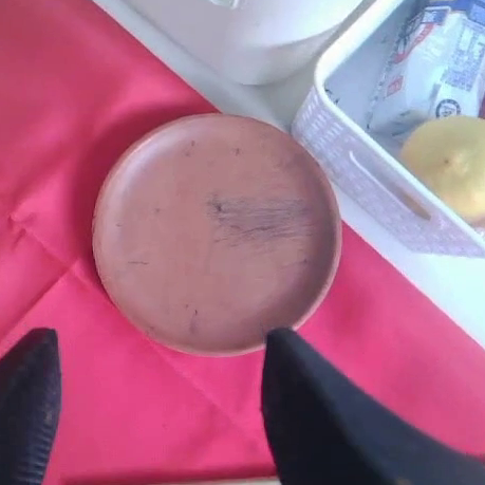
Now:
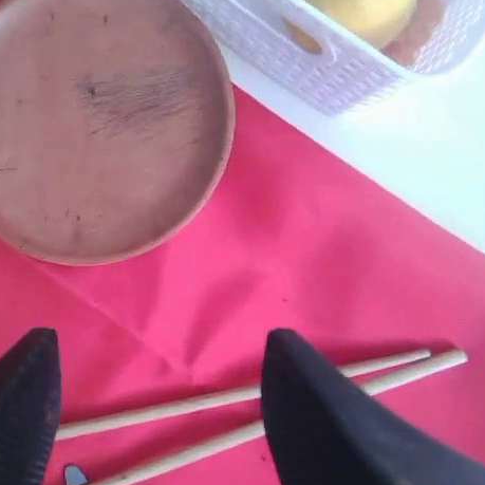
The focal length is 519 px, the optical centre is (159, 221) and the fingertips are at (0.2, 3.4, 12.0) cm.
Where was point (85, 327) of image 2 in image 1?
[188, 404]
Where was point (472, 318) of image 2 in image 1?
out of view
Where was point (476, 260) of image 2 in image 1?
out of view
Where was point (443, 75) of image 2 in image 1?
out of view
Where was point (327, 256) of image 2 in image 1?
[403, 373]
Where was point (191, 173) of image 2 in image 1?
[297, 290]
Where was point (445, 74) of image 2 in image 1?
out of view
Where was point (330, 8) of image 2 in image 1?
[447, 195]
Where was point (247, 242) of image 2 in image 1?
[338, 350]
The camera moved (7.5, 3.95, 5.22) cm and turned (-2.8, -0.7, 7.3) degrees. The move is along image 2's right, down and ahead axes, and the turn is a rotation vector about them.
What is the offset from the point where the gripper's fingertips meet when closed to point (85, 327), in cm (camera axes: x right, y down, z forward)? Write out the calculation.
In image 1: (188, 404)
Lens distortion: small
Without the rotation = (188, 404) rotated by (2.8, 0.7, -7.3) degrees = (215, 371)
Shift in x = 215 - 85 = 130 px
Pixels from centre = 215 - 159 = 56 px
Depth = (focal length * move right - pixels from centre * move ahead) / shift = (519 * 7.5 - 56 * 5.22) / 130 = (3892.5 - 292.32) / 130 = 3600.18 / 130 = 27.7 cm
Right of the camera = (x - centre x) * depth / focal length = (85 - 159) * 27.7 / 519 = -3.9 cm
Down from the camera = (y - centre y) * depth / focal length = (327 - 221) * 27.7 / 519 = 5.7 cm
Offset = (right, down, depth) - fingertips = (-3.9, 5.7, 27.7) - (0.2, 3.4, 12.0) = (-4.1, 2.3, 15.7) cm
Between the fingers? no
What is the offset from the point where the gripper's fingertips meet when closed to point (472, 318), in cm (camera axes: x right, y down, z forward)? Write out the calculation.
In image 1: out of view, so can't triangulate
Depth by eye ~ 25.5 cm
Right of the camera ~ 15.2 cm
Down from the camera ~ 4.7 cm
Offset = (right, down, depth) - fingertips = (15.2, 4.7, 25.5) - (0.2, 3.4, 12.0) = (15.0, 1.3, 13.5) cm
Between the fingers? no
